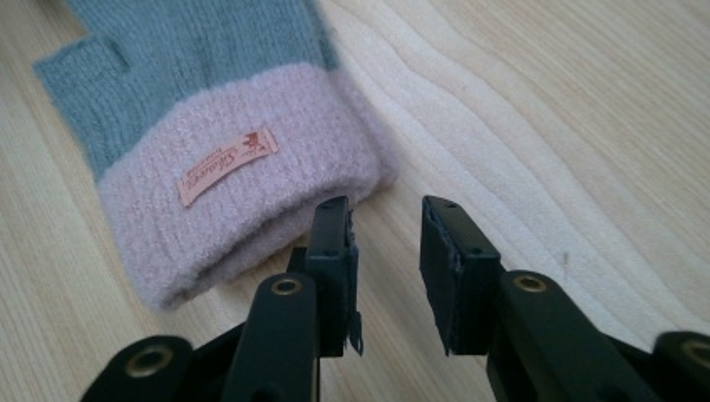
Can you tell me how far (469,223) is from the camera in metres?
0.09

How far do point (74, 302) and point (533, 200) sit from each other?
0.18m

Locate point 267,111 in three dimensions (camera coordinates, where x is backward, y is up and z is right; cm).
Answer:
(-12.5, 3.1, -3.0)

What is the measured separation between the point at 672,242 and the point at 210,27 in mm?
201

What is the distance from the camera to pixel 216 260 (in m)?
0.12

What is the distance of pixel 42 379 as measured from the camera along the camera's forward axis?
0.429 ft

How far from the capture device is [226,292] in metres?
0.14

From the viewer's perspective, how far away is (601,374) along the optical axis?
4.9cm

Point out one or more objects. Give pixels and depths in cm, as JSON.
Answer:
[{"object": "pink cuff", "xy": [243, 201], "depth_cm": 11.3}, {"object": "small sewn label", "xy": [228, 168], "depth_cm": 11.6}]

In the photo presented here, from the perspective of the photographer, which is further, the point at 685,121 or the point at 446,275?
the point at 685,121

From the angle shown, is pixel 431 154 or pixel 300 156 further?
pixel 431 154

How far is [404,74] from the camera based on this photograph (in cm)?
15.6

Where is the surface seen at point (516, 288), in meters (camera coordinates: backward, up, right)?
(-0.068, -0.016, 0.031)

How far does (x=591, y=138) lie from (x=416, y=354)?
10.9 centimetres

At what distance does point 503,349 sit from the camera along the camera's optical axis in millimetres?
70

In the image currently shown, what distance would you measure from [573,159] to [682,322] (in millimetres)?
67

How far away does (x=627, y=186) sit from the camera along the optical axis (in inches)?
5.48

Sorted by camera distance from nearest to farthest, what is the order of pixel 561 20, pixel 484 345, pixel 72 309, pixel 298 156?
pixel 484 345, pixel 298 156, pixel 72 309, pixel 561 20
